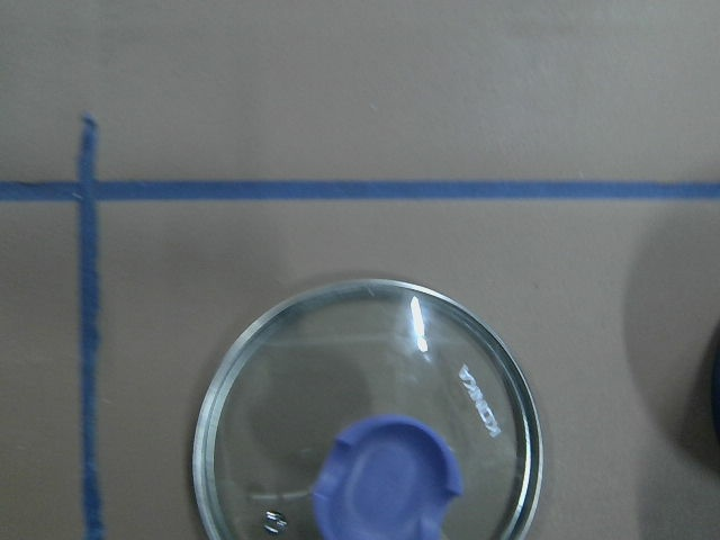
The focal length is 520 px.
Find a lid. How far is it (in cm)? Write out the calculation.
Location: (343, 354)
Opposite edges: (201, 410), (534, 410)
Size in the image = 534 - 201 = 333 px
Actual size ~ 17.1 cm
Distance from the camera = focal length * actual size / size in the image = 520 * 17.1 / 333 = 26.7 cm
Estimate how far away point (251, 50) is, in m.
0.269
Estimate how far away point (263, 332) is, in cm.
26.4
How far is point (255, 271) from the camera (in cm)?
26.5
